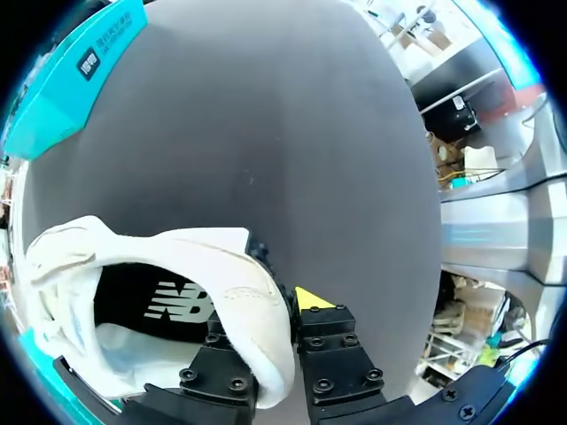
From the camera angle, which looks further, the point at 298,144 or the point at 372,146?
the point at 372,146

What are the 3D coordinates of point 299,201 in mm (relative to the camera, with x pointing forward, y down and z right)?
(210, -18, 20)

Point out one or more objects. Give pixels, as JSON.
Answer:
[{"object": "black insole", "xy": [151, 305]}, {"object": "white shoe", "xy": [169, 275]}]

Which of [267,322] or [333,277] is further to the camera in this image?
[333,277]

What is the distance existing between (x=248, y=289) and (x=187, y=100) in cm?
24.3

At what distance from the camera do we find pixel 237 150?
0.654 feet

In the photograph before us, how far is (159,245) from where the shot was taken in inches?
3.25

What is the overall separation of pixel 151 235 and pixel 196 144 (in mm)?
116

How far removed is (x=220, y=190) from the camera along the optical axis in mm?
193

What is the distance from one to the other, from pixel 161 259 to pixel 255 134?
0.176 meters

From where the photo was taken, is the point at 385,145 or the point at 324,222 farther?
the point at 385,145

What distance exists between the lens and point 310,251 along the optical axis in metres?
0.209

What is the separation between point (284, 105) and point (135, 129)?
204 millimetres

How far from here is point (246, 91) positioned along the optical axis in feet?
0.675

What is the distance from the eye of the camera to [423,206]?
0.255m

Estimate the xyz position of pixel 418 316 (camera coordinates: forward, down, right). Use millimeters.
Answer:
(246, 188, 258)

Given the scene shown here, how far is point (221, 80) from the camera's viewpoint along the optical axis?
0.200 meters

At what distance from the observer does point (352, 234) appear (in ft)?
0.726
